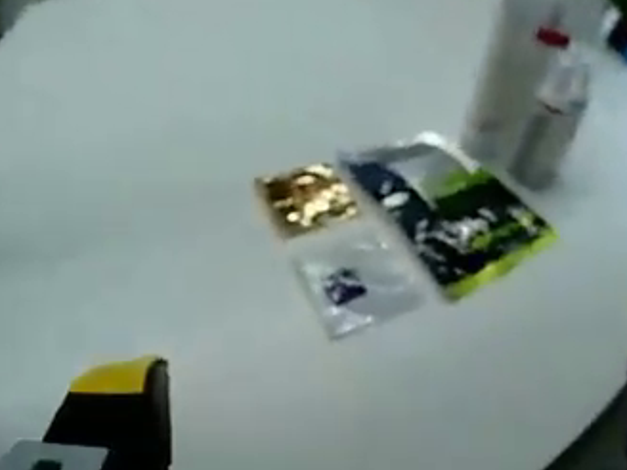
What's the distance to pixel (366, 384) from the camera position (inches)? No need to be exact. Answer in a sentence.
=> The photo places pixel (366, 384) at a depth of 8 inches.
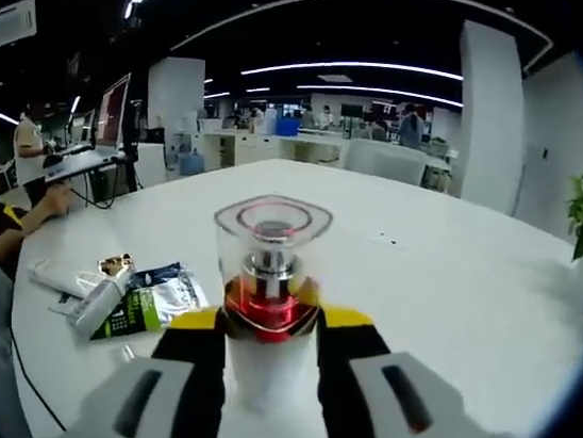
What's the distance to the white pump bottle at (271, 274) from the camera position (inches)? No need to be exact. Answer in a sentence.
=> The photo places the white pump bottle at (271, 274) at a depth of 3 inches.
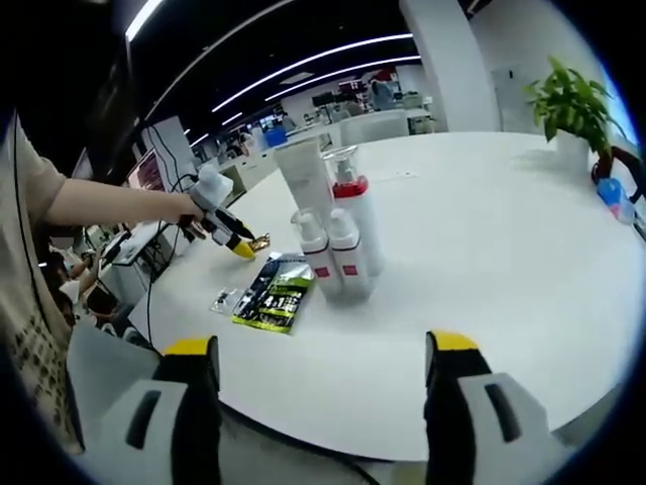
What's the distance to the red collar at (350, 189) from the camera position (inches)? No need to be exact. Answer in a sentence.
=> The photo places the red collar at (350, 189) at a depth of 9 inches.
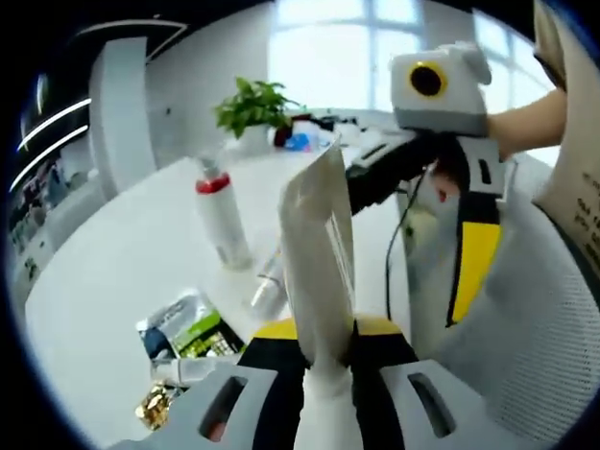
What's the distance to pixel (195, 334) from the camera position (inches)? No need to be exact. Answer in a sentence.
=> The photo places pixel (195, 334) at a depth of 7 inches.
